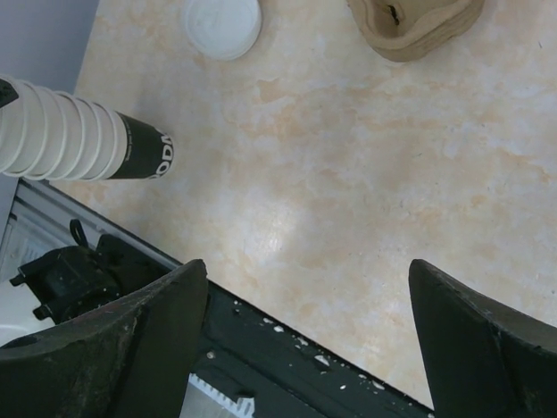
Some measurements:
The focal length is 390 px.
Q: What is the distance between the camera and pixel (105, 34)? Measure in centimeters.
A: 58.6 centimeters.
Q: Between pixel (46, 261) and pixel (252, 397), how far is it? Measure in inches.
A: 10.6 inches.
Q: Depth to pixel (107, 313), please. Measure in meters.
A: 0.096 meters.
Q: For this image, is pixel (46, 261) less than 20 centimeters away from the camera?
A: No.
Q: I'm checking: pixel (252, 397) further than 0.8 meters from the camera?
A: No.
